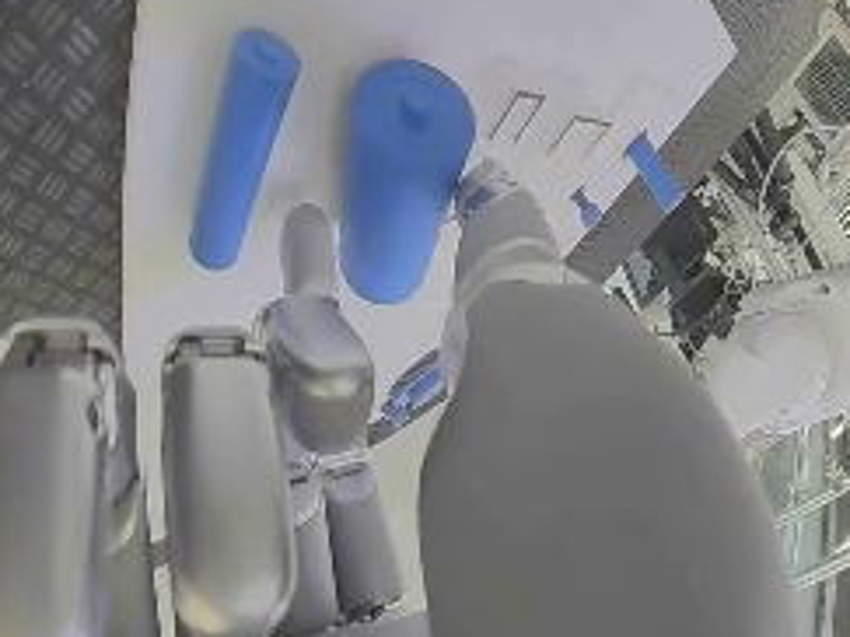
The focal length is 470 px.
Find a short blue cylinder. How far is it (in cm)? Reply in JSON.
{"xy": [260, 68], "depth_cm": 8.5}
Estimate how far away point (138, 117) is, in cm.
8.9
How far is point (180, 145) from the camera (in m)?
0.102
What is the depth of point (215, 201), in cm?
10.2
